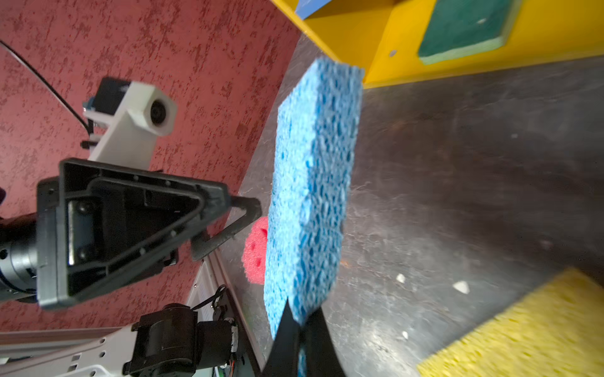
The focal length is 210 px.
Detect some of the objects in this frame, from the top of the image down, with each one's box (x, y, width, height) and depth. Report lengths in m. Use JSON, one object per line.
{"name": "green sponge", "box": [418, 0, 103, 65], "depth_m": 0.201}
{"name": "yellow box", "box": [272, 0, 332, 88], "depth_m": 0.299}

